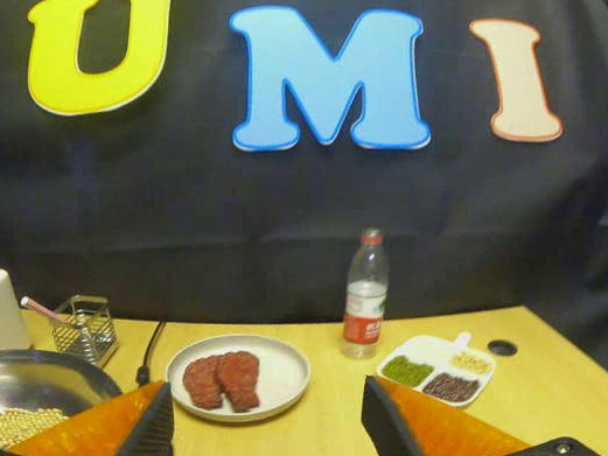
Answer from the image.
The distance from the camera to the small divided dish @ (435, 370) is 19.0 inches.
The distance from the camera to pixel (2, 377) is 10.5 inches.
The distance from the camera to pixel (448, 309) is 28.1 inches.
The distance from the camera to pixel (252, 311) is 27.6 inches.
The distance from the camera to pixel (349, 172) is 25.8 inches.
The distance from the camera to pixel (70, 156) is 22.8 inches.
